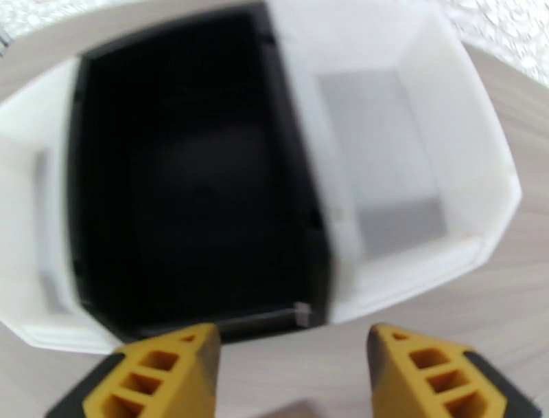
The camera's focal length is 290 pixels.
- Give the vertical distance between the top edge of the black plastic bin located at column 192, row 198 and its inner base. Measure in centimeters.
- 8 cm.
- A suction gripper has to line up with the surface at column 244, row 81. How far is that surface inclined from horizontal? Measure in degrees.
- 84 degrees.
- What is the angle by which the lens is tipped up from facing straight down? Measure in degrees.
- 8 degrees.
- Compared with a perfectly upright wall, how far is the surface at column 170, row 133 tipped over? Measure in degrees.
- 90 degrees.
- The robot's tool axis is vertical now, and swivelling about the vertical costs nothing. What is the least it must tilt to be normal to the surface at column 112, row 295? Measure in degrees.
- 88 degrees.
